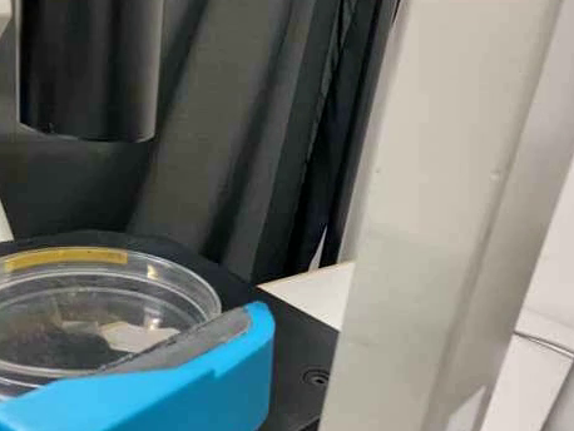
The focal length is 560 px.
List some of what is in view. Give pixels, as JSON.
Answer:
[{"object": "petri dish", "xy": [75, 311]}]

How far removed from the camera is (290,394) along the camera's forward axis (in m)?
0.183

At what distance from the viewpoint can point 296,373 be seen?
0.195 m

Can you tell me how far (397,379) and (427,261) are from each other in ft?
0.070

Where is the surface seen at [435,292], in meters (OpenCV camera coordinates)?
(0.023, 0.012, 0.089)

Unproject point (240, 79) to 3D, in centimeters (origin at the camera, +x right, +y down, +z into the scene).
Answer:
(-7.1, -20.5, 86.2)

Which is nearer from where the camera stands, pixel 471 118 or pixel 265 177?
pixel 471 118

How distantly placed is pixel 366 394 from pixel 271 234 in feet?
3.067

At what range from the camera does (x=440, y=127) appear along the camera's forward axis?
0.085 meters

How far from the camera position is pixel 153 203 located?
2.714 feet

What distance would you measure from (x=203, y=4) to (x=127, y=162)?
0.768 ft

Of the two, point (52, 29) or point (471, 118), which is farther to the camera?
point (52, 29)

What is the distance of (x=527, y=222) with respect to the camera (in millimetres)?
97

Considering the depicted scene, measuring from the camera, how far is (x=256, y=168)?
0.956m

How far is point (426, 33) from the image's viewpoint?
0.085 metres

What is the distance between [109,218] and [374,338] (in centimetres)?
73.3

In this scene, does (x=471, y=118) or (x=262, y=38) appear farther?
(x=262, y=38)

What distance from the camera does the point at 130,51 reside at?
0.179 m
